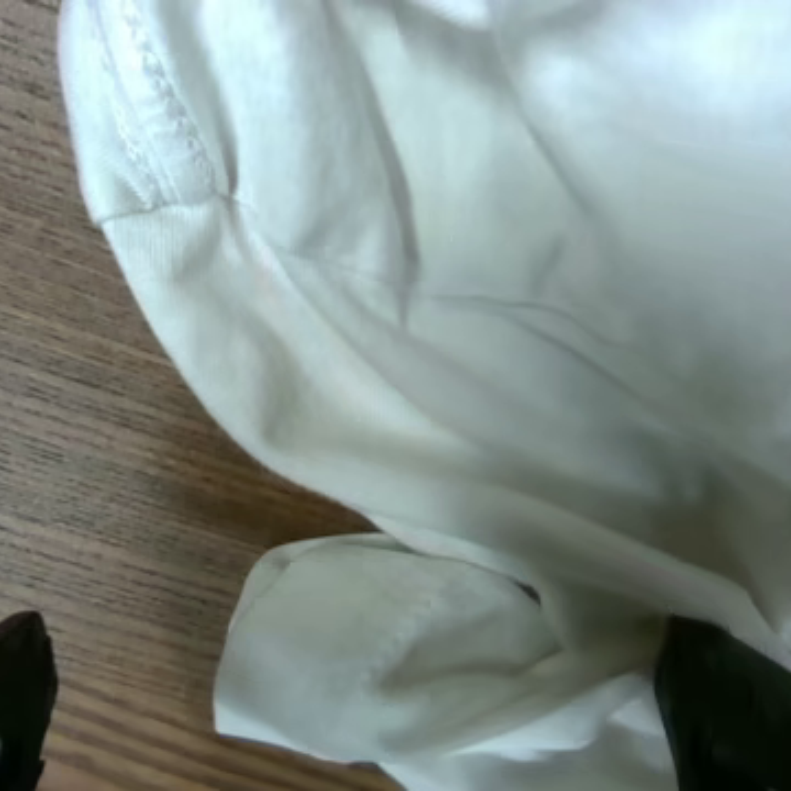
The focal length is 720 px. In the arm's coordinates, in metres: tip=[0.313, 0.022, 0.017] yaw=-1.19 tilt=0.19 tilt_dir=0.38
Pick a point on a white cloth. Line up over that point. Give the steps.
White cloth: pixel (592, 266)
Where the gripper would land: (356, 567)
Gap right in the picture ≈ 0.034 m
Gap up in the picture ≈ 0.050 m
Picture right, in the arm's axes = (cos(yaw), sin(yaw)) = (cos(-1.19), sin(-1.19)) = (0.372, -0.928)
Picture up, in the arm's axes = (-sin(yaw), cos(yaw)) = (0.928, 0.372)
Move = gap right × picture right + gap up × picture up = 0.034 × (0.372, -0.928) + 0.050 × (0.928, 0.372) = (0.059, -0.013) m
New position = tip + move = (0.313, 0.022) + (0.059, -0.013) = (0.372, 0.009) m
Distance to move = √(0.059² + (-0.013)²) = 0.060 m
Lined up to begin with (within 0.02 m)? 0.060 ≥ 0.02, so no
